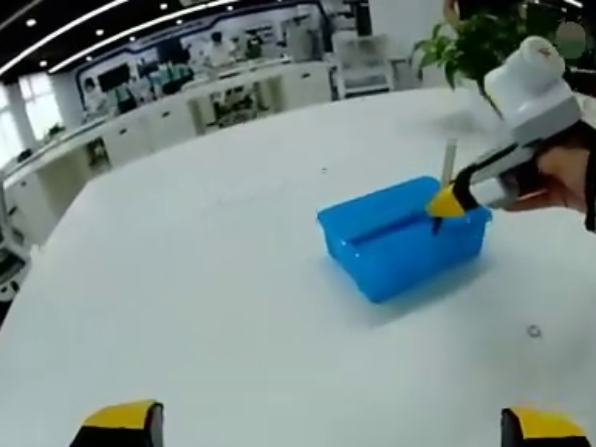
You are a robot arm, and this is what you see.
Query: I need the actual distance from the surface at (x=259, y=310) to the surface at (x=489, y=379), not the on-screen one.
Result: roughly 219 mm
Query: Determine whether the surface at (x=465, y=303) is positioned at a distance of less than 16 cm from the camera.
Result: no
